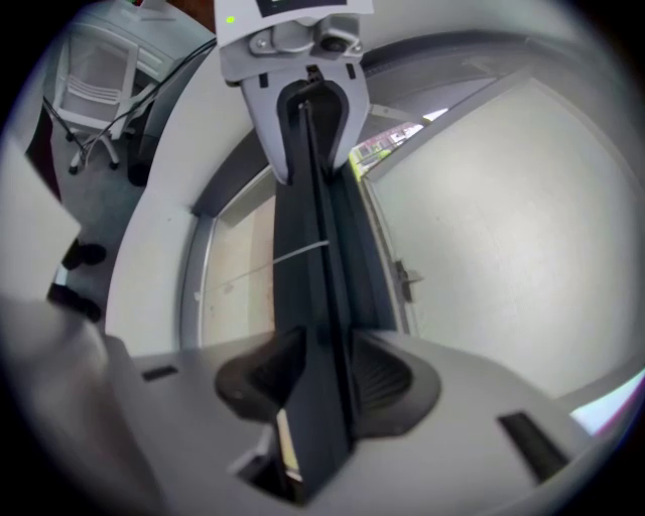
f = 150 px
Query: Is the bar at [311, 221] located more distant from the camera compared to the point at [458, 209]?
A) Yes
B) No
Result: B) No
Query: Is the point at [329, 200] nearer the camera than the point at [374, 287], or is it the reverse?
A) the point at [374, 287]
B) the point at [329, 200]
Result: A) the point at [374, 287]
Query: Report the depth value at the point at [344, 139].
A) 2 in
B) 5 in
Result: B) 5 in
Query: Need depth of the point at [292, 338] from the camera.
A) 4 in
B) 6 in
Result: A) 4 in
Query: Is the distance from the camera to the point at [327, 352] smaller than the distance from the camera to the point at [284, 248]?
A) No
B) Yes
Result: B) Yes
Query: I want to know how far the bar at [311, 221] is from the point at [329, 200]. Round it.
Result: 1 in
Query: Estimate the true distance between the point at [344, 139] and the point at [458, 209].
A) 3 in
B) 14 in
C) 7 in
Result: B) 14 in
